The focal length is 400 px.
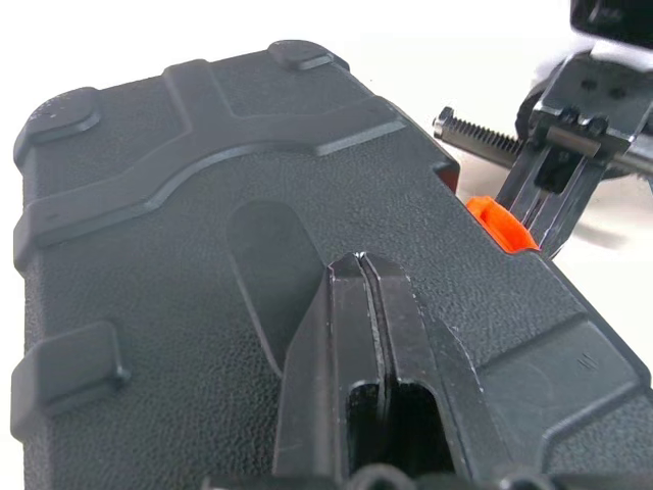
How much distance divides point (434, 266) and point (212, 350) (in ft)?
0.198

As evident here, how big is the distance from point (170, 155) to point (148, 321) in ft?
0.201

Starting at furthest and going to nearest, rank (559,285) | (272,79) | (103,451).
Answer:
(272,79)
(559,285)
(103,451)

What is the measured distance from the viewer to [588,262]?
0.168 meters

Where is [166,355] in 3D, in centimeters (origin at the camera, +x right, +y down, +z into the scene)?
(-3.7, 2.5, 9.3)

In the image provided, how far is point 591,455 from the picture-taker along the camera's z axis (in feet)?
0.253

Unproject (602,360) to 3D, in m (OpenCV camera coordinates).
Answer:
(0.064, 0.026, 0.092)

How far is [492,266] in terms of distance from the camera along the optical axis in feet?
0.360

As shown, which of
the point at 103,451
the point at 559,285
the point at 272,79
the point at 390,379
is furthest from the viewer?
the point at 272,79

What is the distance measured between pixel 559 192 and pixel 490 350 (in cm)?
8.3

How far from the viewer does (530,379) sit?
89 mm

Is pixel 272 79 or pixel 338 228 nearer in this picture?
pixel 338 228

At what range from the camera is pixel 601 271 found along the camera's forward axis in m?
0.166

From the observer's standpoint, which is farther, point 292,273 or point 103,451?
point 292,273

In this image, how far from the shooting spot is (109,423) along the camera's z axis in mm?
84

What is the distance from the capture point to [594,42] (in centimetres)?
14.3

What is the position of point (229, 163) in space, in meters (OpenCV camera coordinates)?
(-0.032, -0.027, 0.132)

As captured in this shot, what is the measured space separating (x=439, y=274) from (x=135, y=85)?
0.468 ft

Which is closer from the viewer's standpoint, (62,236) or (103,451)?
(103,451)

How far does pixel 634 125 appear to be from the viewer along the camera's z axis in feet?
0.441

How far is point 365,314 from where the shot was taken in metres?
0.073

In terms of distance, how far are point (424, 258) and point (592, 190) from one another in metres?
0.076
